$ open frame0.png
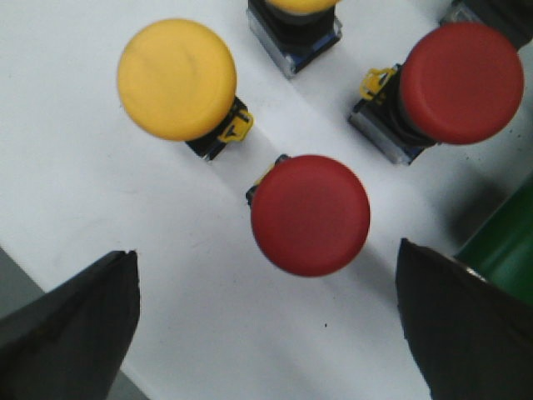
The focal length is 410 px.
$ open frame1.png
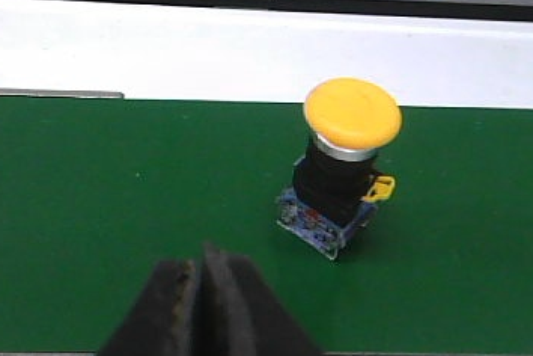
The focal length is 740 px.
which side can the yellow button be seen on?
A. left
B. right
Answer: B.
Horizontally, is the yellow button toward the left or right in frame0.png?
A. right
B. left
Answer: B.
